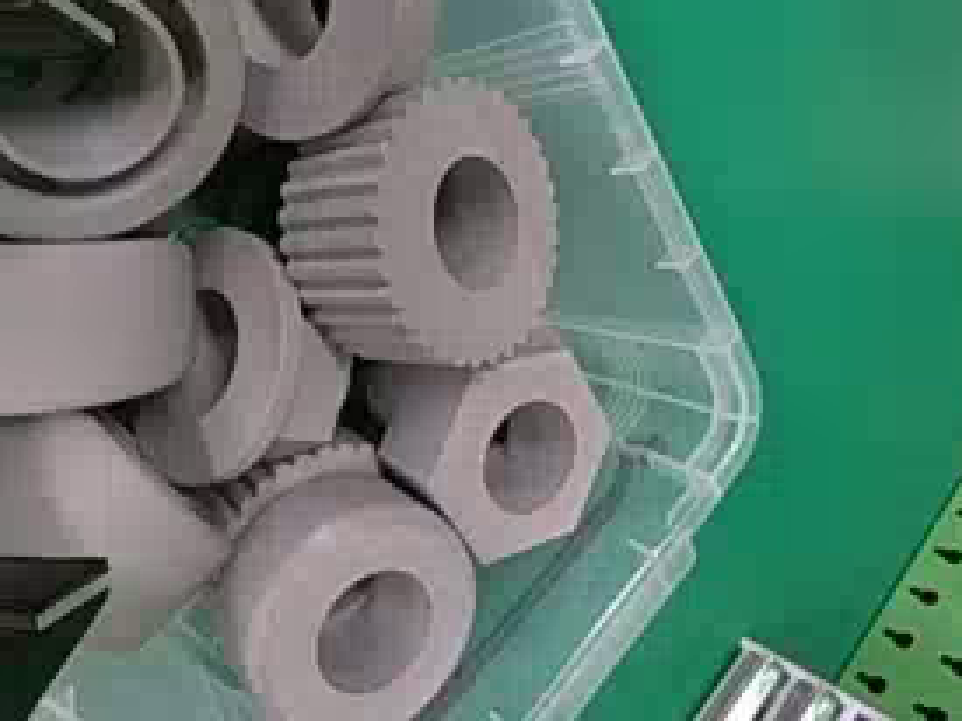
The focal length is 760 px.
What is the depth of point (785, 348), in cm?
58.9
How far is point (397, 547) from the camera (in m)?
0.29
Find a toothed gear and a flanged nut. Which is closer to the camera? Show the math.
Toothed gear: pixel (418, 197), depth ≈ 25.5 cm
Flanged nut: pixel (526, 449), depth ≈ 36.4 cm
Comparison: 25.5 < 36.4
Closer to the camera: toothed gear
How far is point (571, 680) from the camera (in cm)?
30.5
